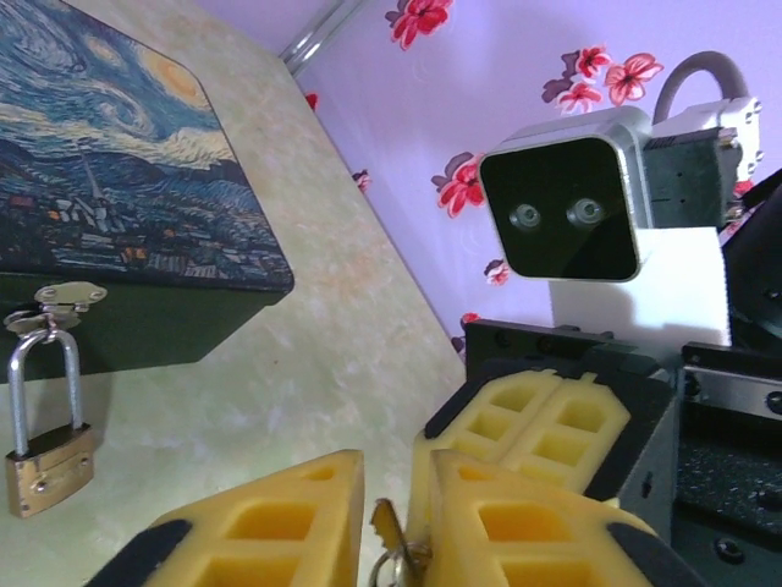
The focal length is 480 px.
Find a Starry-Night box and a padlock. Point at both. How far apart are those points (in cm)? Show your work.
Starry-Night box: pixel (128, 198), depth ≈ 20.6 cm
Padlock: pixel (50, 465), depth ≈ 18.4 cm
Gap in the image plane ≈ 10.9 cm
Depth gap = 20.6 − 18.4 = 2.2 cm
Total distance = √(gap in the image plane² + depth gap²) = √(10.9² + 2.2²) = 11.1 cm
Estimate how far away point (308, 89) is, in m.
0.82
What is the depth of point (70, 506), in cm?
20.1
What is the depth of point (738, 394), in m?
0.12
